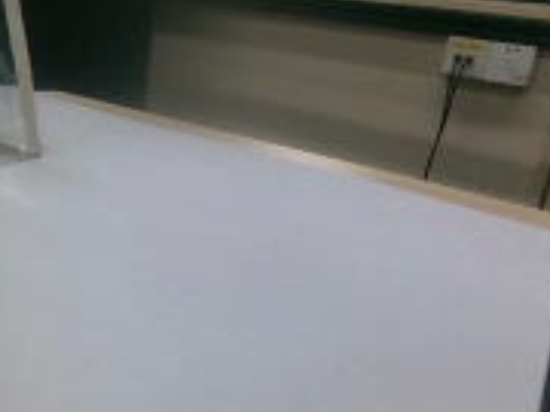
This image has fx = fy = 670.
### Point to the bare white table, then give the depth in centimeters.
(255, 337), 28cm

